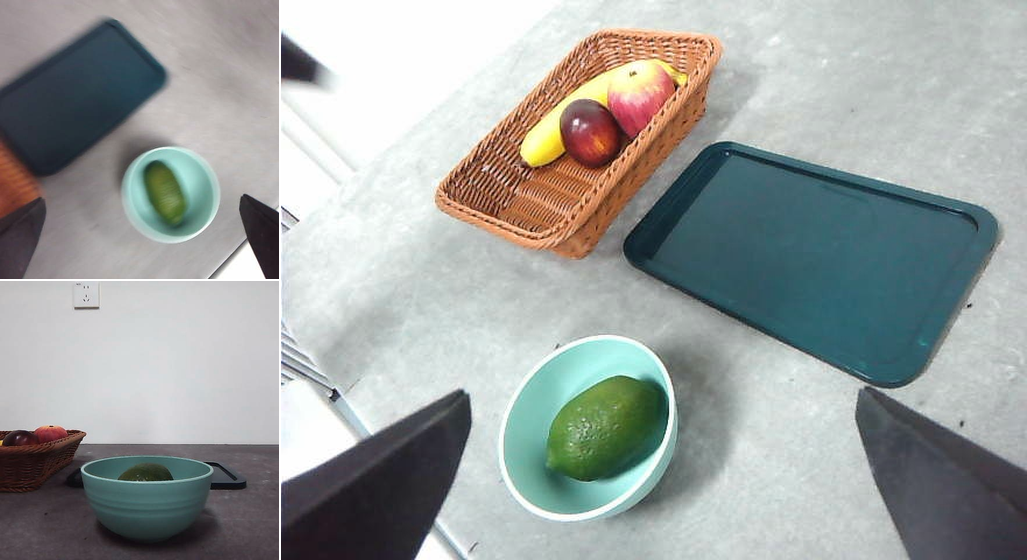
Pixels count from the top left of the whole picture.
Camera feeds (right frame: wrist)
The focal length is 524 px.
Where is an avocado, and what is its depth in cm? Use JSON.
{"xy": [609, 426], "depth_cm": 33.7}
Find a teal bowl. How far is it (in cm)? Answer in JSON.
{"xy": [532, 491], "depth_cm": 32.7}
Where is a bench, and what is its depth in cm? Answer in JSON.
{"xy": [829, 70], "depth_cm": 55.2}
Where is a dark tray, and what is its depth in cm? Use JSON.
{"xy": [823, 250], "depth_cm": 41.7}
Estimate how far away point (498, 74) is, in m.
0.785
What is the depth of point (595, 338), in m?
0.371
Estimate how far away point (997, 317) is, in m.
0.349
